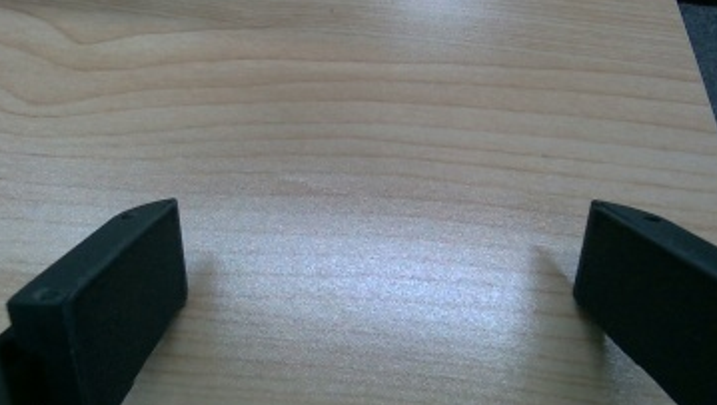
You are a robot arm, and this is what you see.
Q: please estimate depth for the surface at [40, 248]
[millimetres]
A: 101mm
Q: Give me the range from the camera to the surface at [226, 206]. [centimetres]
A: 10.8cm
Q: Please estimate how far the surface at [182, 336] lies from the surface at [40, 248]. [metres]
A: 0.043m
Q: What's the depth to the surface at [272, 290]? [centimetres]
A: 9.9cm
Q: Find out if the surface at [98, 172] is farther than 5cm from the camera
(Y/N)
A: Y
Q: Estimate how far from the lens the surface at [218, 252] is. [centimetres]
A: 10.2cm
